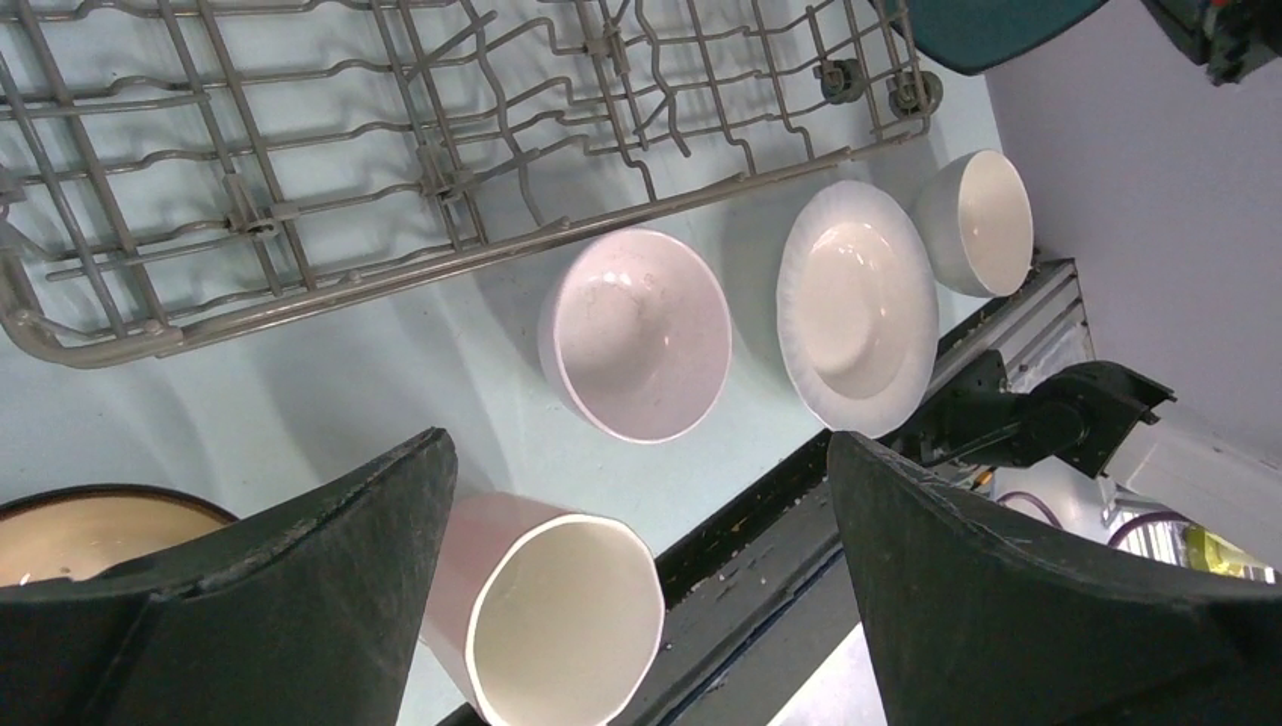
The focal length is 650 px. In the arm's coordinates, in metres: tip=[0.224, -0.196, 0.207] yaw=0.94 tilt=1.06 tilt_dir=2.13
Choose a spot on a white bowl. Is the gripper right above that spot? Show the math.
White bowl: pixel (634, 321)
Where the gripper would land: (407, 423)
Offset right in the picture ≈ 0.126 m
Offset up in the picture ≈ 0.058 m
Picture right, in the arm's axes = (cos(yaw), sin(yaw)) = (cos(0.94), sin(0.94)) = (0.590, 0.808)
Picture up, in the arm's axes = (-sin(yaw), cos(yaw)) = (-0.808, 0.590)
Move = offset right · picture right + offset up · picture up = 0.126 · (0.590, 0.808) + 0.058 · (-0.808, 0.590) = (0.027, 0.136) m
Target = tip + move = (0.224, -0.196) + (0.027, 0.136) = (0.251, -0.060) m
Length of the move = √(0.027² + 0.136²) = 0.139 m
Lined up (within 0.02 m)? 0.139 ≥ 0.02, so no
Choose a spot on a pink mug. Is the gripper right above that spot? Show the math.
Pink mug: pixel (540, 634)
Where the gripper would land: (407, 423)
Offset right in the picture ≈ 0.044 m
Offset up in the picture ≈ -0.092 m
Picture right, in the arm's axes = (cos(yaw), sin(yaw)) = (cos(0.94), sin(0.94)) = (0.590, 0.808)
Picture up, in the arm's axes = (-sin(yaw), cos(yaw)) = (-0.808, 0.590)
Move = offset right · picture right + offset up · picture up = 0.044 · (0.590, 0.808) + (-0.092) · (-0.808, 0.590) = (0.100, -0.019) m
Target = tip + move = (0.224, -0.196) + (0.100, -0.019) = (0.324, -0.215) m
Length of the move = √(0.100² + (-0.019)²) = 0.102 m
Lined up (within 0.02 m)? 0.102 ≥ 0.02, so no
